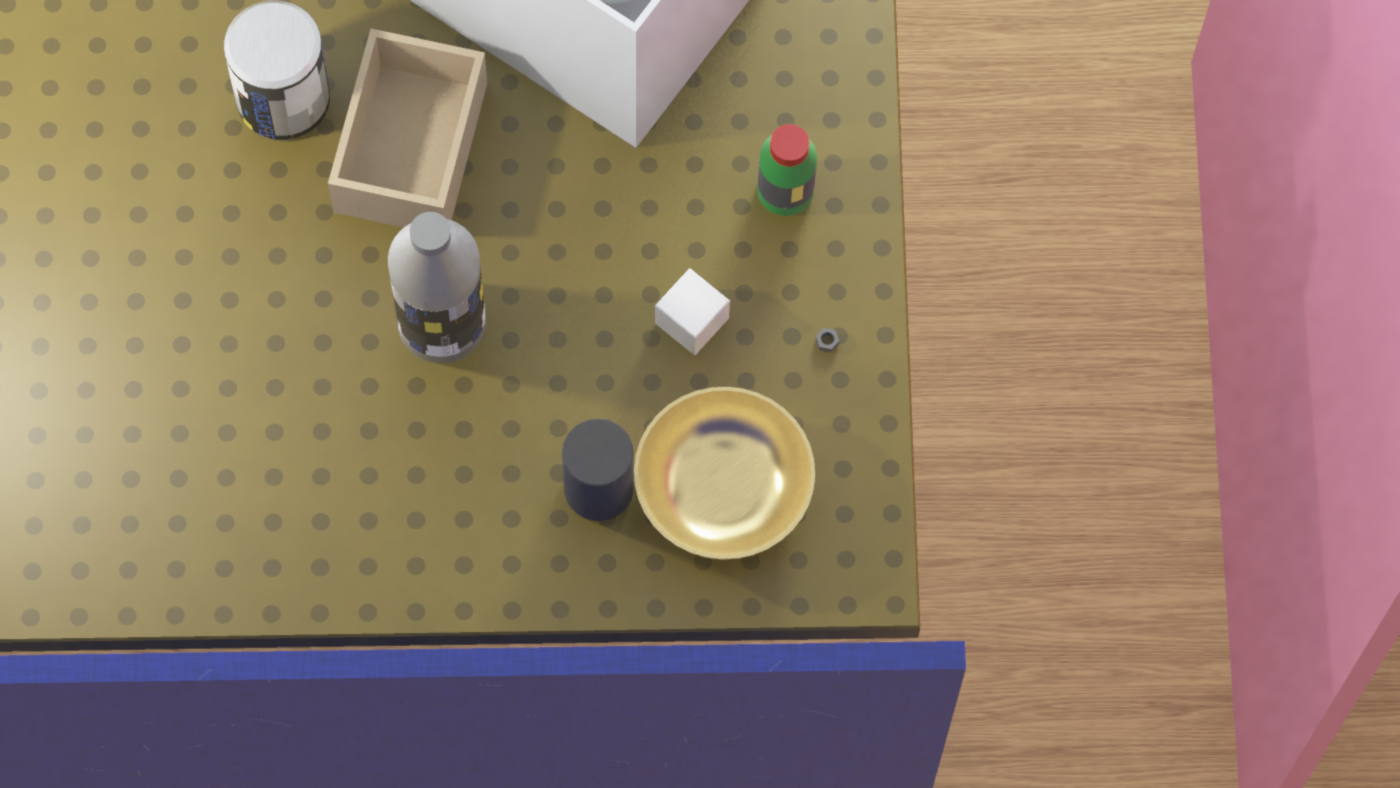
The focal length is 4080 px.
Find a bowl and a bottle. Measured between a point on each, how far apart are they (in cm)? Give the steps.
Bowl: at (724, 472), depth ≈ 313.2 cm
Bottle: at (787, 171), depth ≈ 313.7 cm
Offset across the image ≈ 23.6 cm
Depth offset = 313.7 - 313.2 = 0.5 cm
Total distance = √(offset across the image² + depth offset²) = √(23.6² + 0.5²) = 23.6 cm
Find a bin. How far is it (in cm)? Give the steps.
Location: (407, 129)
Opposite edges: (384, 222), (431, 41)
Span in the image = √((431 - 384)² + (222 - 41)²) = 187 px
Physical span ≈ 14.7 cm
Depth = focal length × physical span / span in the image = 4080 × 14.7 / 187 = 320.7 cm
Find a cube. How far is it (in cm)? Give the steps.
Location: (692, 311)
Opposite edges: (671, 336), (712, 287)
Span in the image = √((712 - 671)² + (336 - 287)²) = 64 px
Physical span ≈ 5.0 cm
Depth = focal length × physical span / span in the image = 4080 × 5.0 / 64 = 318.8 cm
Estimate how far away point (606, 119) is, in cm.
321.3
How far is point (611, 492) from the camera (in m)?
3.061
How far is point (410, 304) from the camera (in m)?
3.055
